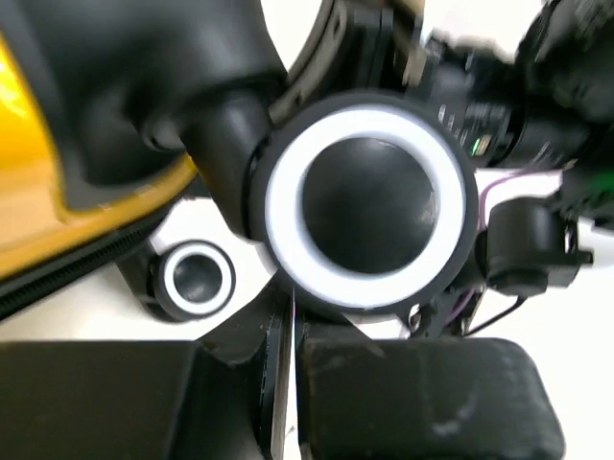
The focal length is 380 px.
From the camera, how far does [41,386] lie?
3.2 centimetres

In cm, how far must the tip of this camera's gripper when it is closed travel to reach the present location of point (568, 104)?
14.7

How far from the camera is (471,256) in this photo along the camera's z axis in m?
0.389

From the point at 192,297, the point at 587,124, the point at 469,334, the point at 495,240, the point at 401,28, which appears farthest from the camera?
the point at 469,334

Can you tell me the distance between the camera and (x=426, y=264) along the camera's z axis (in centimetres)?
9.0

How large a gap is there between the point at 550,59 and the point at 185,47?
146mm

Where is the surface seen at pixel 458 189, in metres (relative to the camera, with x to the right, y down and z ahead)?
(0.035, -0.011, 0.089)

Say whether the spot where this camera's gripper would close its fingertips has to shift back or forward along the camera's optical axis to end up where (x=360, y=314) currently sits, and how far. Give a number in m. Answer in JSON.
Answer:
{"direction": "back", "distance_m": 0.060}

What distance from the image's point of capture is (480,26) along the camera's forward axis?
20.76 inches

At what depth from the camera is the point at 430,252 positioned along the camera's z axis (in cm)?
9.0

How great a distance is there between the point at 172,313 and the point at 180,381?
0.242m

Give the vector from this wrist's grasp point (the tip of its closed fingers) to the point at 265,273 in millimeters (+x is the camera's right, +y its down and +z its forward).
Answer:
(-32, 17, 175)

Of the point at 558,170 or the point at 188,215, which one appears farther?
the point at 188,215

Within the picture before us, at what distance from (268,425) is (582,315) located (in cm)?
67.6

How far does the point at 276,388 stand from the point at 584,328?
0.661 metres

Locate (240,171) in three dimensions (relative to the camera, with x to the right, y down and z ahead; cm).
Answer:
(-2.0, -1.9, 10.9)

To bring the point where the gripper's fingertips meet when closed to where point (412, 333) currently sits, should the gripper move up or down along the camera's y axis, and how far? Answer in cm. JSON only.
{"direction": "down", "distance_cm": 8.9}

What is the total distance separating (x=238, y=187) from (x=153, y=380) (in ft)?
0.266

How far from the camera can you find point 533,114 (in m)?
0.171

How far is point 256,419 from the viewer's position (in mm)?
64

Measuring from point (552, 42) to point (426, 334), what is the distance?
12.31 inches

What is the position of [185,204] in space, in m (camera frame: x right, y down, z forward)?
(-0.098, -0.024, 0.297)

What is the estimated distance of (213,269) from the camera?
0.277 m

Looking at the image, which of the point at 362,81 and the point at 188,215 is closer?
the point at 362,81

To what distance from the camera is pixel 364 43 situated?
13.9 centimetres

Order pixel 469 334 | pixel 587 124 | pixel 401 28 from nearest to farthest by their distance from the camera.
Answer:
pixel 401 28
pixel 587 124
pixel 469 334

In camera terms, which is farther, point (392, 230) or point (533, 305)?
point (533, 305)
